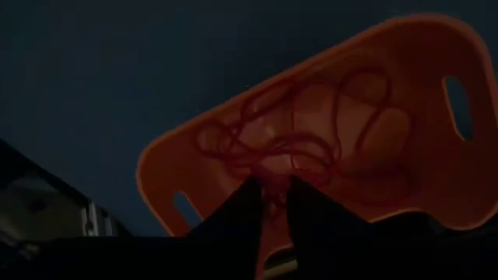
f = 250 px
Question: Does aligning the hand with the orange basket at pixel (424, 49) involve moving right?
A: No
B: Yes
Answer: B

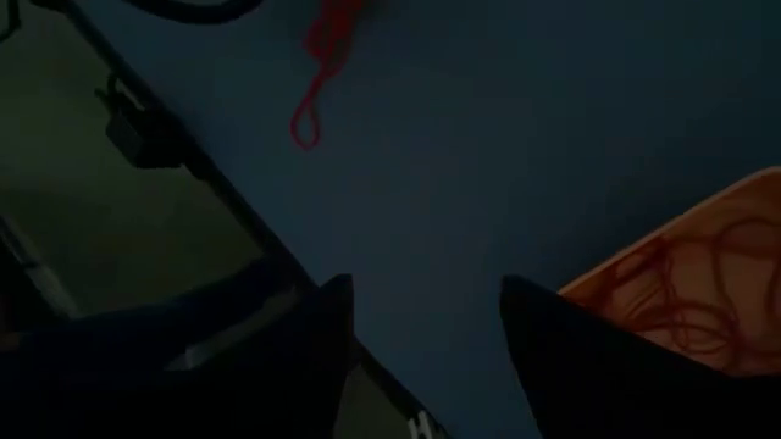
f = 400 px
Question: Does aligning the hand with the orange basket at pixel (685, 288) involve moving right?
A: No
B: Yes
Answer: B

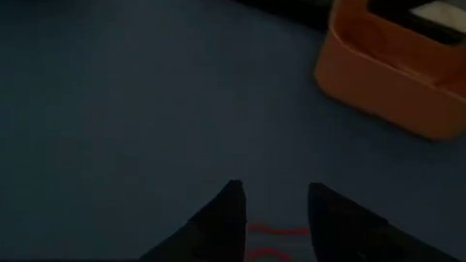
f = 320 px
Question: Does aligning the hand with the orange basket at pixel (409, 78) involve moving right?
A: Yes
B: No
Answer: A

